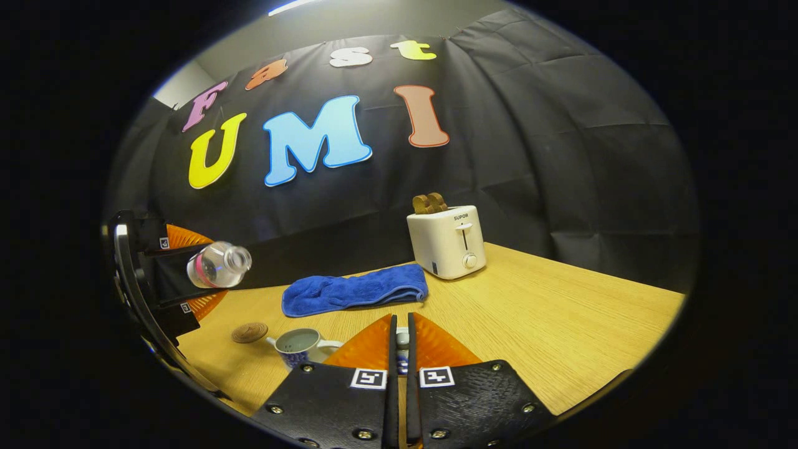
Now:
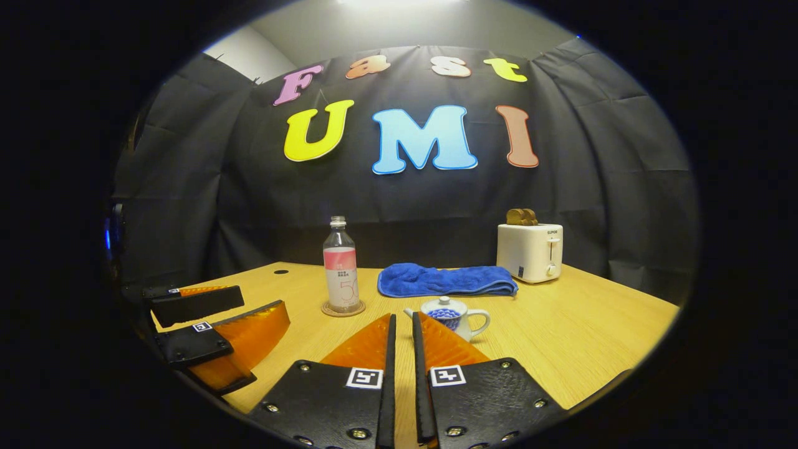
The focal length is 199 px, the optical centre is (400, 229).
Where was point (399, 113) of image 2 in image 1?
[289, 116]
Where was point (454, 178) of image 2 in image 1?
[350, 174]
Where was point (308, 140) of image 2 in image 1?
[207, 163]
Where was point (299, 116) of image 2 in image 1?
[200, 139]
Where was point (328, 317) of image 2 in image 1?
[237, 344]
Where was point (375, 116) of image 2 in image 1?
[266, 124]
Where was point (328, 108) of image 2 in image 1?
[223, 126]
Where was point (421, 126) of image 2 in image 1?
[310, 125]
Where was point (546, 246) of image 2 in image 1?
[456, 235]
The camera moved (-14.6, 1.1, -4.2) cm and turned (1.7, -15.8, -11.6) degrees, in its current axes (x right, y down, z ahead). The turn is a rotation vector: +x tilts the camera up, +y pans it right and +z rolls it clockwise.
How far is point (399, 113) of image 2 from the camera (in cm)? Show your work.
Match in image 1: (289, 116)
Lens distortion: too large to triangulate
Depth: about 68.4 cm
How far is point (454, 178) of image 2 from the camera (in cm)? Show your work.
Match in image 1: (350, 174)
Lens distortion: too large to triangulate
Depth: about 66.7 cm
